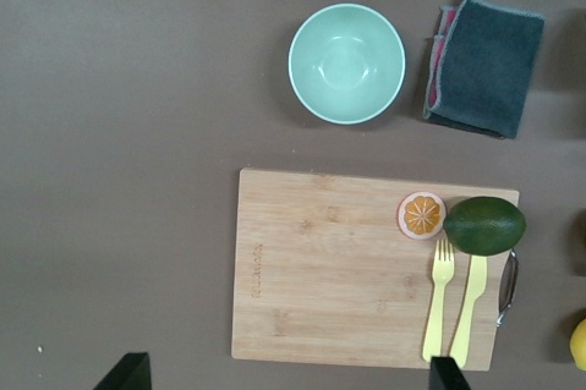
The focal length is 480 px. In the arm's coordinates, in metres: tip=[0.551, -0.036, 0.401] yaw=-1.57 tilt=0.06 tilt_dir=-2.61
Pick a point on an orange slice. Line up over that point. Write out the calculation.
Orange slice: pixel (422, 210)
Spot straight below the gripper: (302, 189)
Error right in the image ≈ 0.141 m
Error up in the image ≈ -0.027 m
Image right, in the arm's axes = (cos(yaw), sin(yaw)) = (cos(-1.57), sin(-1.57)) = (0.001, -1.000)
Image up, in the arm's axes = (-sin(yaw), cos(yaw)) = (1.000, 0.001)
Move = error right × image right + error up × image up = 0.141 × (0.001, -1.000) + (-0.027) × (1.000, 0.001) = (-0.027, -0.141) m
Goal = tip + move = (0.551, -0.036) + (-0.027, -0.141) = (0.524, -0.177) m
Length of the move = √((-0.027)² + (-0.141)²) = 0.144 m
Already lined up (within 0.02 m)? 0.144 ≥ 0.02, so no
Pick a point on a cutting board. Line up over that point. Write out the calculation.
Cutting board: pixel (332, 285)
Spot straight below the gripper: (302, 189)
Error right in the image ≈ 0.034 m
Error up in the image ≈ -0.118 m
Image right, in the arm's axes = (cos(yaw), sin(yaw)) = (cos(-1.57), sin(-1.57)) = (0.001, -1.000)
Image up, in the arm's axes = (-sin(yaw), cos(yaw)) = (1.000, 0.001)
Move = error right × image right + error up × image up = 0.034 × (0.001, -1.000) + (-0.118) × (1.000, 0.001) = (-0.118, -0.034) m
Goal = tip + move = (0.551, -0.036) + (-0.118, -0.034) = (0.433, -0.070) m
Length of the move = √((-0.118)² + (-0.034)²) = 0.123 m
Already lined up (within 0.02 m)? 0.123 ≥ 0.02, so no
